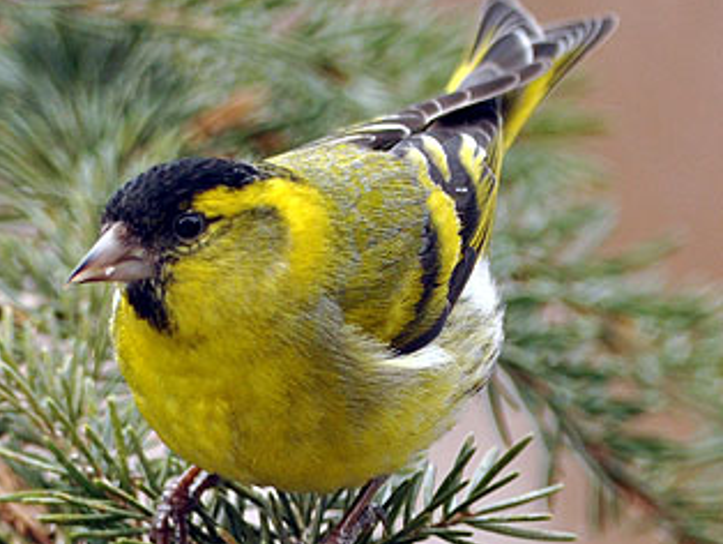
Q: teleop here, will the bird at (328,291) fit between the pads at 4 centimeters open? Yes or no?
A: no
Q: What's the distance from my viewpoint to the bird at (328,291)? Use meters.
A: 0.304 meters
